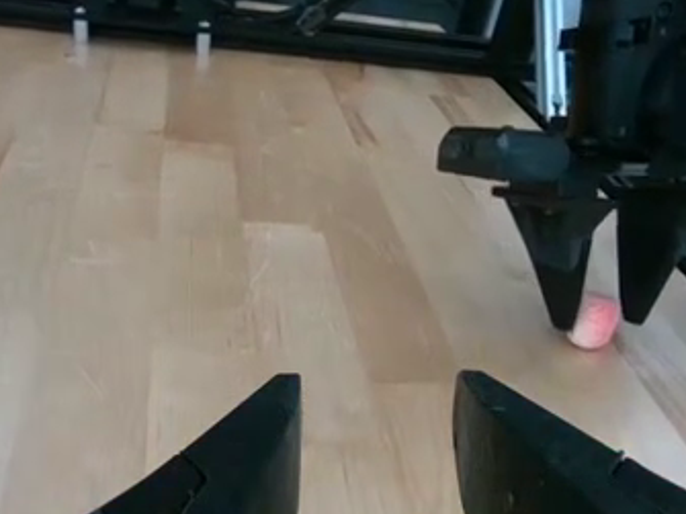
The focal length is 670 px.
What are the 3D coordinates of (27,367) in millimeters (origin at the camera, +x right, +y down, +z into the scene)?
(-129, 45, 264)

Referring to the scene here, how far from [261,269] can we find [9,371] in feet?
0.44

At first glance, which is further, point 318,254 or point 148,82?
point 148,82

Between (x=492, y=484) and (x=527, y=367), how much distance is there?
252 millimetres

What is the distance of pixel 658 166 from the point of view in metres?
0.31

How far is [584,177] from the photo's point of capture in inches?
11.68

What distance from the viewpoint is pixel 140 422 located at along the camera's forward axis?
252 millimetres

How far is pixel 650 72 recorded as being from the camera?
0.30 meters

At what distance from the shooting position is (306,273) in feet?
1.17

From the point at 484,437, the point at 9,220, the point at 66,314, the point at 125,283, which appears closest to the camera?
the point at 484,437

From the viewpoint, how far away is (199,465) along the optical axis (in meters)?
0.07

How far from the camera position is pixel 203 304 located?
1.043 ft

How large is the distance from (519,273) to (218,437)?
1.110 feet

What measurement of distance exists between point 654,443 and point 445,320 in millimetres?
111

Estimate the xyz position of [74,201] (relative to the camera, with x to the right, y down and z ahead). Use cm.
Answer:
(-15.3, -3.1, 37.2)

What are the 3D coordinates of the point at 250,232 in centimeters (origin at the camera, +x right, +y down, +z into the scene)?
(-5.3, -1.4, 37.8)

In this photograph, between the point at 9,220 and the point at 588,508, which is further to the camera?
the point at 9,220

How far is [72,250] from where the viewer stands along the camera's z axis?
334 mm

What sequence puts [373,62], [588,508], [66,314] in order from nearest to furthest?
[588,508]
[66,314]
[373,62]

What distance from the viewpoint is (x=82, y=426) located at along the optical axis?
245 mm

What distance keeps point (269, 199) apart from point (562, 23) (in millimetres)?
389

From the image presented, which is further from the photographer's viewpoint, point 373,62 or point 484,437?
point 373,62

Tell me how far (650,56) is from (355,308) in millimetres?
175
